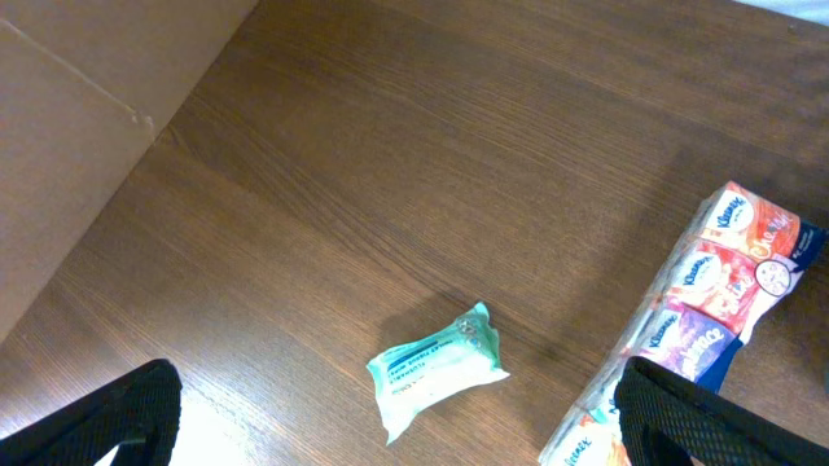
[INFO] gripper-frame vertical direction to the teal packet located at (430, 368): down
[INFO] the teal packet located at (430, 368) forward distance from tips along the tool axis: 7.3 inches
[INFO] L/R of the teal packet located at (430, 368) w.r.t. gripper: right
